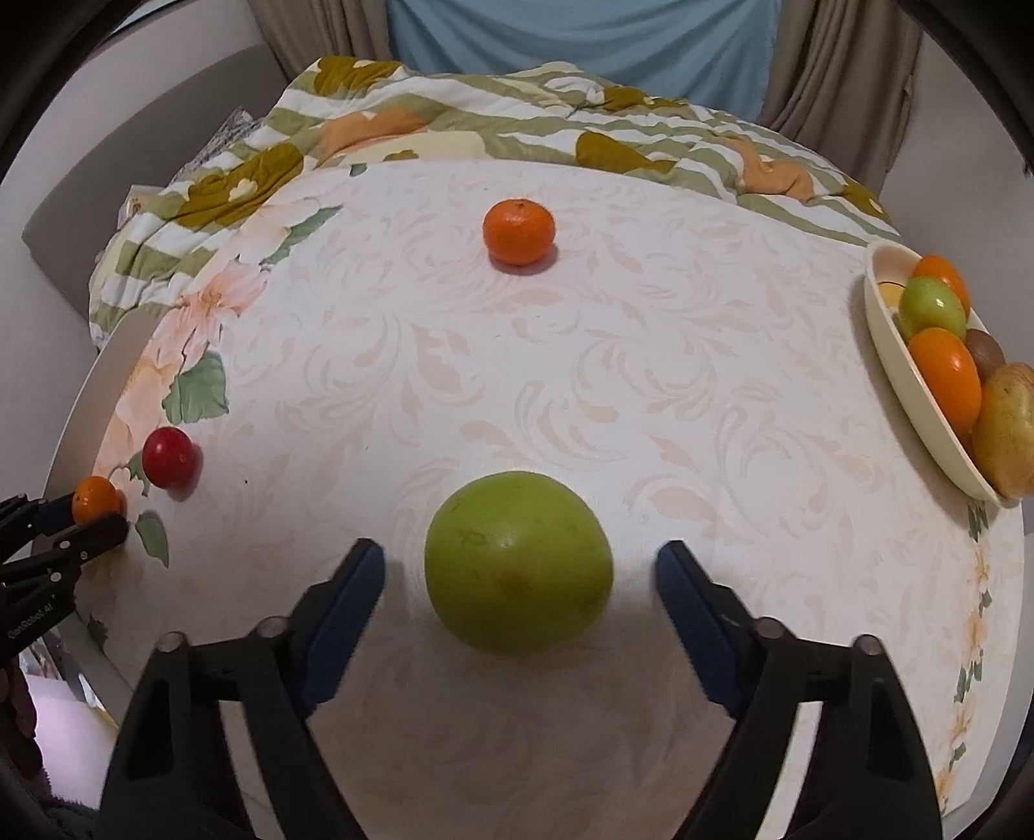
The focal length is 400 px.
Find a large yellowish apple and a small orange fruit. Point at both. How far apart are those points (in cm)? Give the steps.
Large yellowish apple: at (518, 564), depth ~ 8.7 cm
Small orange fruit: at (518, 229), depth ~ 16.6 cm
Offset in the image plane ~ 12.7 cm
Depth offset = 16.6 - 8.7 = 7.9 cm
Total distance = sqrt(offset in the image plane**2 + depth offset**2) = sqrt(12.7**2 + 7.9**2) = 15.0 cm
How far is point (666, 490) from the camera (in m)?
0.14
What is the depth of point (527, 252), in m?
0.17
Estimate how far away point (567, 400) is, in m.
0.15
